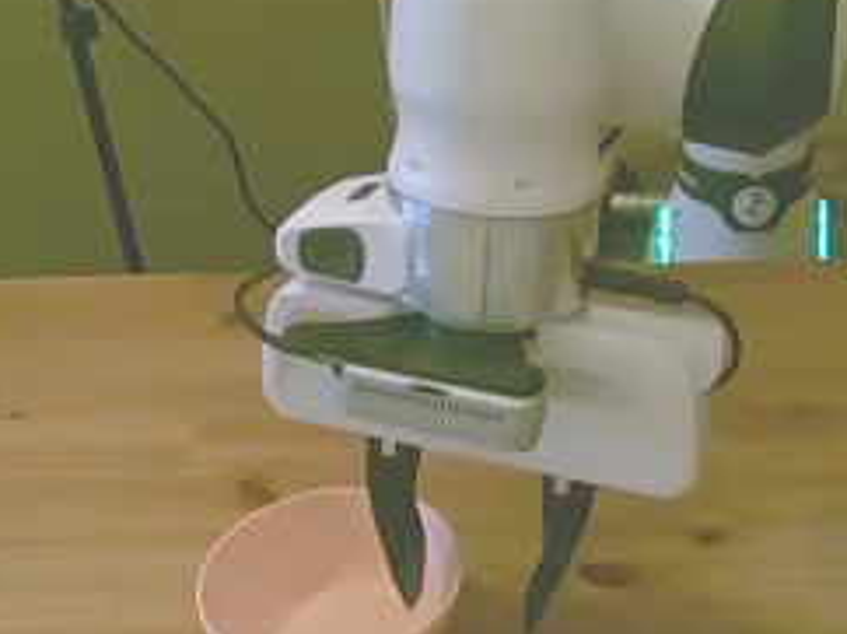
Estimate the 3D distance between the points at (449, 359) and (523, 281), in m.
0.066
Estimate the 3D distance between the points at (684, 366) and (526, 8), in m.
0.156
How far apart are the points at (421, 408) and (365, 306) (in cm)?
5.5
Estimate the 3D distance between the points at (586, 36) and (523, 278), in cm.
9.6
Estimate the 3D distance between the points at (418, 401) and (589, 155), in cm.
13.5
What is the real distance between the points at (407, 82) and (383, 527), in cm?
22.5
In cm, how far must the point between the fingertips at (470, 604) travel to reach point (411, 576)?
3.2
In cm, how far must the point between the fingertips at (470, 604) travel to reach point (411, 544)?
4.1
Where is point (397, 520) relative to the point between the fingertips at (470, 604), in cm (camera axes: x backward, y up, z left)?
2.3, 4.3, 3.3
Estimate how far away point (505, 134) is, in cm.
51.4
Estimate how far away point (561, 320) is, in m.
0.568
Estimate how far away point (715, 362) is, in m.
0.569
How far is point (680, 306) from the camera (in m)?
0.560
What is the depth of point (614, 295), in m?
0.568
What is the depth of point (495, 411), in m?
0.594
